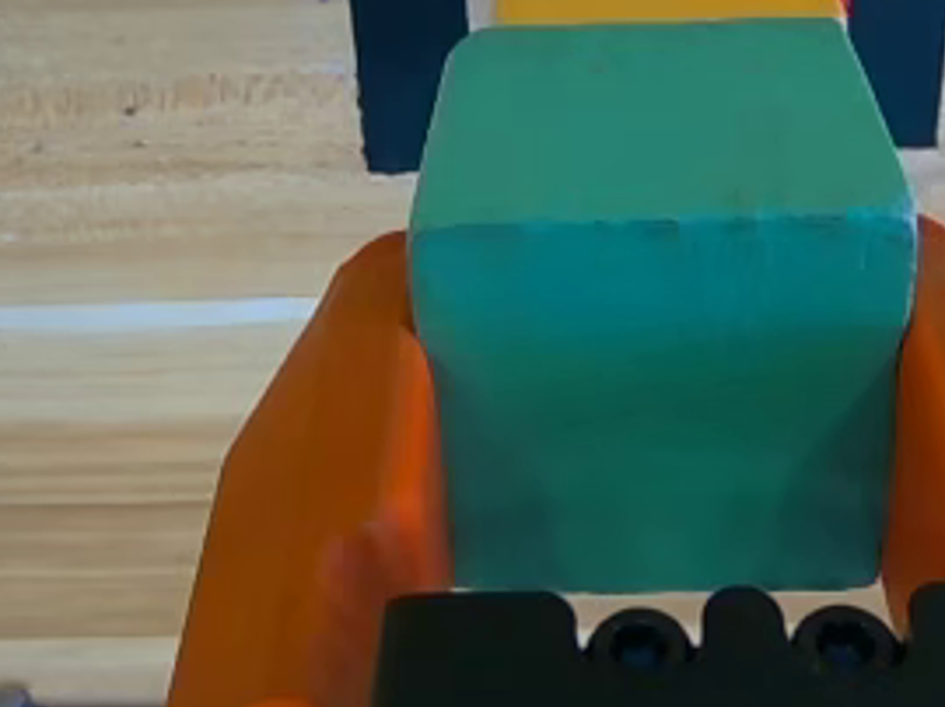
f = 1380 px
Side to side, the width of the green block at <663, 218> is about 41 millimeters.
